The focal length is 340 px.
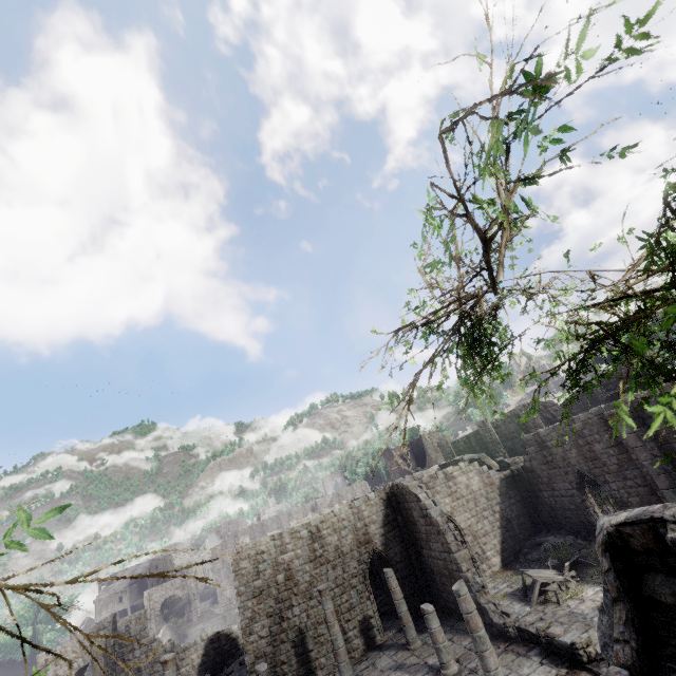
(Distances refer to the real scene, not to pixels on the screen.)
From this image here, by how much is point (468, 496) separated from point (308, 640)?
1287 cm

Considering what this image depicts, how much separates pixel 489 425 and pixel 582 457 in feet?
46.5

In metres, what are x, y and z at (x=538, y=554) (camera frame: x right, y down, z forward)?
(12.23, 13.20, 20.66)

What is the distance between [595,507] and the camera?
19922 millimetres

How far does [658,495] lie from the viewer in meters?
16.5

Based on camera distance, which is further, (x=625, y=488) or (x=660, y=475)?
(x=625, y=488)

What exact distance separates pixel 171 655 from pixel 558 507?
2268 centimetres

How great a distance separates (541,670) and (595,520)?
1155 centimetres

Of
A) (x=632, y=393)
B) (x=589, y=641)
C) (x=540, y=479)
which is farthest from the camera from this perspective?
(x=540, y=479)

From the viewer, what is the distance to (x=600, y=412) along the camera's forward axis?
18.2m

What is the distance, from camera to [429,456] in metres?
42.5

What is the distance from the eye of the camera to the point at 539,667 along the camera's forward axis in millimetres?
11750

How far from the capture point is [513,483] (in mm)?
24531

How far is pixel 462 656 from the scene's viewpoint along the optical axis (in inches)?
558

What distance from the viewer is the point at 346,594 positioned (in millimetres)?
19109

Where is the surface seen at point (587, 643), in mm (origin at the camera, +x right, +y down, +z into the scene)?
(8147, 9973, 11023)

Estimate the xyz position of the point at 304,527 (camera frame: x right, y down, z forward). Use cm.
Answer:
(-200, 1138, 2028)

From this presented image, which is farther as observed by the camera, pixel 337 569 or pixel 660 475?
pixel 337 569

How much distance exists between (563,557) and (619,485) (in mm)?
5037

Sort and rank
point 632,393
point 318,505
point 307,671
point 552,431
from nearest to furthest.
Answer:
point 632,393 → point 307,671 → point 552,431 → point 318,505

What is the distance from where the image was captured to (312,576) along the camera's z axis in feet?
62.8

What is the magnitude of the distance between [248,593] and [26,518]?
847 inches

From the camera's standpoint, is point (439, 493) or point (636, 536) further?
point (439, 493)
